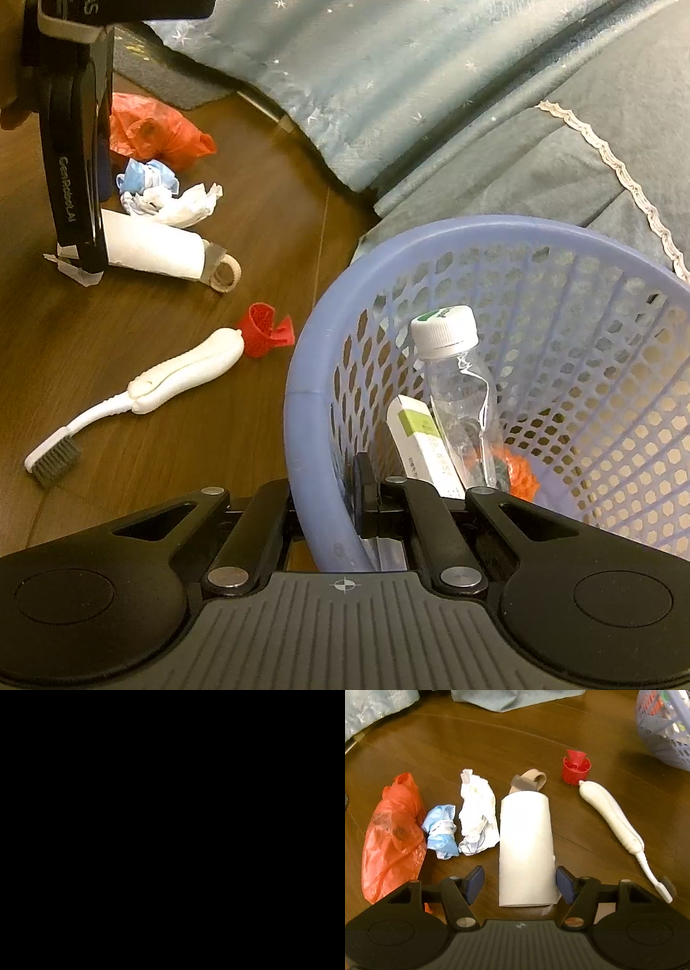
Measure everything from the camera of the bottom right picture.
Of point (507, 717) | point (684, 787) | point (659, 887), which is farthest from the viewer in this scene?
point (507, 717)

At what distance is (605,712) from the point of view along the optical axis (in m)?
0.282

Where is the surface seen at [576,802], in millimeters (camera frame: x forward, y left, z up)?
(201, -65, 31)

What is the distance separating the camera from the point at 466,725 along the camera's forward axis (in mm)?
273

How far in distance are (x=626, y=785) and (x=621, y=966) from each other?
223mm

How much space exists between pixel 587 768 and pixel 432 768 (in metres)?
0.202

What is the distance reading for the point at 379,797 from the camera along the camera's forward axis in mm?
215

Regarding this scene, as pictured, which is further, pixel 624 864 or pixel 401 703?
pixel 401 703

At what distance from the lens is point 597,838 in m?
0.182

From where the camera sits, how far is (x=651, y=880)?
15.3cm

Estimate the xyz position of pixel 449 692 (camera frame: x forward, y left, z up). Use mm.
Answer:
(370, 184, 364)

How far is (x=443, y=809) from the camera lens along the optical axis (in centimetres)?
16.5

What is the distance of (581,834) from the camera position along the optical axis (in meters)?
0.184

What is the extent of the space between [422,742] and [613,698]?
0.423 meters

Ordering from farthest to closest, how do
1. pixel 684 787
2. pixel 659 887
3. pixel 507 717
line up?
pixel 507 717, pixel 684 787, pixel 659 887

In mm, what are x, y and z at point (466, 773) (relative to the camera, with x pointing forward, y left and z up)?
(166, 49, 53)

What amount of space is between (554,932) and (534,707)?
1.153ft

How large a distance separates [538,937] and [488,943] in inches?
0.65

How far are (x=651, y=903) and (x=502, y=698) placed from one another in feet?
1.200

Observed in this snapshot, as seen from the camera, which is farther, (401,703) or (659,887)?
(401,703)

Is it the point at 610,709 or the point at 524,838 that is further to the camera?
the point at 610,709

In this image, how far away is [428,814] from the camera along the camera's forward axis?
16.4 centimetres

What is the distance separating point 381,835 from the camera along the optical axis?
120 millimetres
